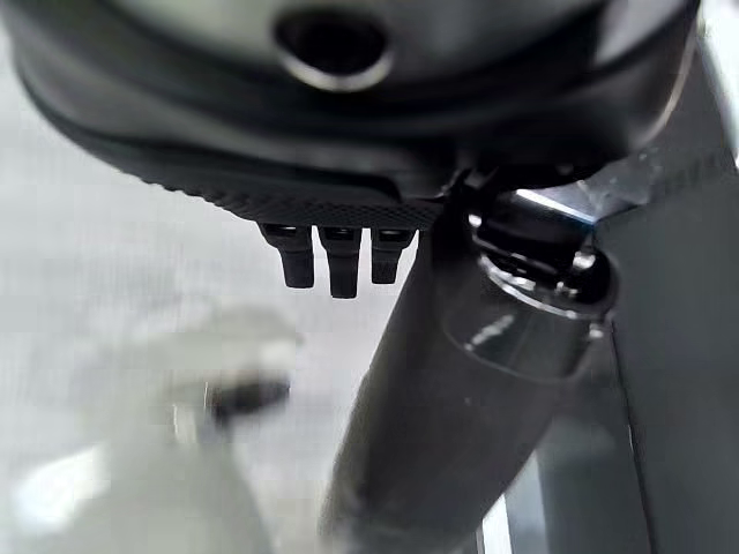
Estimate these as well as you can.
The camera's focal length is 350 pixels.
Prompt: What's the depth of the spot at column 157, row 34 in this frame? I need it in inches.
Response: 1.6 inches.

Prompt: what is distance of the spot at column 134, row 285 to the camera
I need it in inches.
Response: 20.5 inches.

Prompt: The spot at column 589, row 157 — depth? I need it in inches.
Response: 2.3 inches.

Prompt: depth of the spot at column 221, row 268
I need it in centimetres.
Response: 56.6 centimetres.

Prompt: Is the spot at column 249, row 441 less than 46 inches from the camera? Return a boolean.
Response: True

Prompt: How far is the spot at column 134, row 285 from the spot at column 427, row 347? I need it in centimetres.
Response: 57.9 centimetres.

